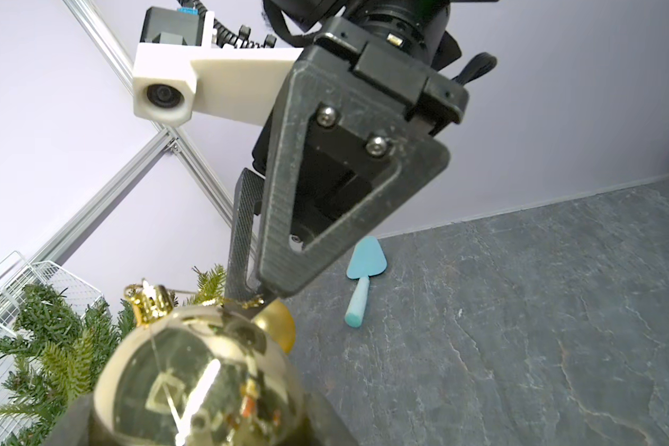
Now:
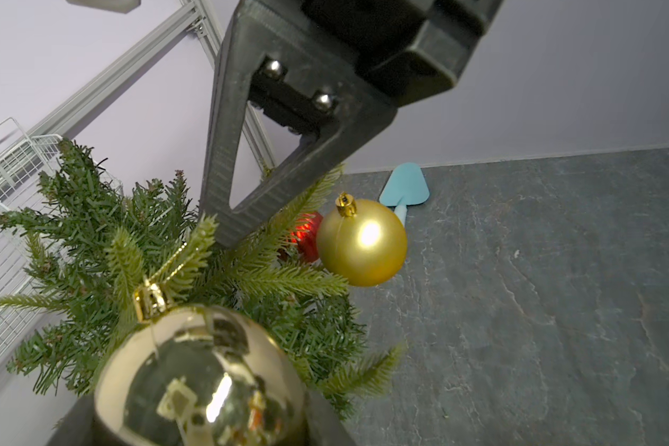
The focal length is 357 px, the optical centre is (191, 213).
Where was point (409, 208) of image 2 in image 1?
[372, 279]
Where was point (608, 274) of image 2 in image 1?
[534, 324]
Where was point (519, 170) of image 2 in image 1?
[459, 232]
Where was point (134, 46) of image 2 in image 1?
[117, 173]
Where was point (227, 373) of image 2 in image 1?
moved
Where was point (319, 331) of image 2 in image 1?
hidden
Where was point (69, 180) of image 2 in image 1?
[31, 313]
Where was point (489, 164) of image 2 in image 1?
[435, 229]
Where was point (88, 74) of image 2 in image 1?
[79, 202]
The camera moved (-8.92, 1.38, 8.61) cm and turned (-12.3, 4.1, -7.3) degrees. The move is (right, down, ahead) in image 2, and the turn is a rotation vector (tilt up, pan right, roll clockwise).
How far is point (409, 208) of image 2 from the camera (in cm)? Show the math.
In image 1: (372, 279)
Lens distortion: small
Corrected for the turn = (372, 279) rotated by (12.3, -4.1, 7.3) degrees = (333, 221)
Shift in x = 333 − 409 = -76 px
Pixels from centre = 333 − 191 = 142 px
Depth = (focal length × move right − pixels from centre × move ahead) ÷ shift = (357 × (-8.92) − 142 × 8.61) ÷ (-76) = (-3184.44 − 1222.62) ÷ (-76) = -4407.06 ÷ (-76) = 58.0 cm
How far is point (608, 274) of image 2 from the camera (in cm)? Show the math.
In image 1: (534, 324)
Lens distortion: small
Corrected for the turn = (534, 324) rotated by (12.3, -4.1, 7.3) degrees = (462, 276)
Shift in x = 462 − 608 = -146 px
Pixels from centre = 462 − 191 = 271 px
Depth = (focal length × move right − pixels from centre × move ahead) ÷ shift = (357 × (-8.92) − 271 × 8.61) ÷ (-146) = (-3184.44 − 2333.31) ÷ (-146) = -5517.75 ÷ (-146) = 37.8 cm
